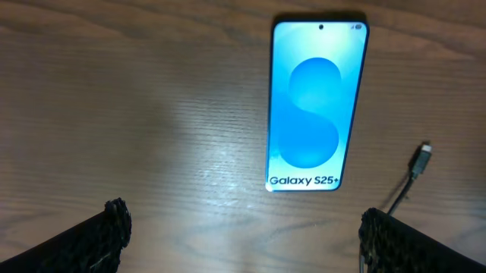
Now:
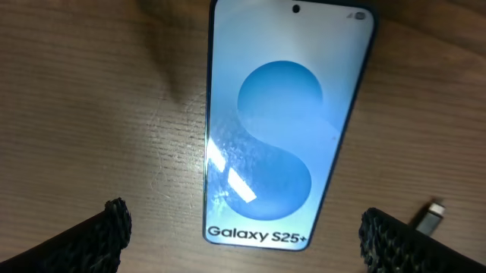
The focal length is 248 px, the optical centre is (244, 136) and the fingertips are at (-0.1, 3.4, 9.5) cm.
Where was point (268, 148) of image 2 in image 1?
[310, 115]
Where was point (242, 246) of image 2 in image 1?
[293, 190]
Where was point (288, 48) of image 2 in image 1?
[318, 49]
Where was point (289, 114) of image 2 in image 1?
[321, 91]
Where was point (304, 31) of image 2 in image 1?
[327, 39]
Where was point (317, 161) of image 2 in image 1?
[341, 122]
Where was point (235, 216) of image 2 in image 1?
[288, 167]
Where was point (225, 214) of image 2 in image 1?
[282, 166]
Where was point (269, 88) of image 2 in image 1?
[308, 75]
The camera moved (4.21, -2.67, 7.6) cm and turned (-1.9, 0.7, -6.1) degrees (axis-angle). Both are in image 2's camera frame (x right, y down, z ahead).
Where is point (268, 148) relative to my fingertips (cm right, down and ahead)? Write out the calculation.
Match in image 1: (310, 115)
Lens distortion: small
Corrected for the turn = (310, 115) rotated by (1.9, -0.7, 6.1) degrees = (309, 114)
Parallax in x = 309 − 268 = 41 px
Pixels from centre = 309 − 244 = 65 px
Depth = (focal length × move right − pixels from centre × move ahead) / parallax = (248 × 4.21 − 65 × 7.6) / 41 = (1044.08 − 494) / 41 = 550.08 / 41 = 13.4 cm
Right of the camera = (x − centre x) × depth / focal length = (268 − 244) × 13.4 / 248 = 1.3 cm
Down from the camera = (y − centre y) × depth / focal length = (148 − 136) × 13.4 / 248 = 0.6 cm
From the fingertips = (right, down, depth) − fingertips = (1.3, 0.6, 13.4) − (-0.1, 3.4, 9.5) = (1.4, -2.8, 3.9) cm
Would closing now pinch that exact spot? no
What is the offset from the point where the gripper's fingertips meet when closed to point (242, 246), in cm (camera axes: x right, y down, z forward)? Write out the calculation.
Match in image 1: (293, 190)
Lens distortion: small
Corrected for the turn = (293, 190) rotated by (1.9, -0.7, 6.1) degrees = (284, 186)
Parallax in y = 186 − 246 = -60 px
Pixels from centre = 186 − 136 = 50 px
Depth = (focal length × move down − pixels from centre × move ahead) / parallax = (248 × (-2.67) − 50 × 7.6) / (-60) = (-662.16 − 380) / (-60) = -1042.16 / (-60) = 17.4 cm
Right of the camera = (x − centre x) × depth / focal length = (242 − 244) × 17.4 / 248 = -0.1 cm
Down from the camera = (y − centre y) × depth / focal length = (246 − 136) × 17.4 / 248 = 7.7 cm
From the fingertips = (right, down, depth) − fingertips = (-0.1, 7.7, 17.4) − (-0.1, 3.4, 9.5) = (0.0, 4.3, 7.9) cm
Would closing now pinch that exact spot? no
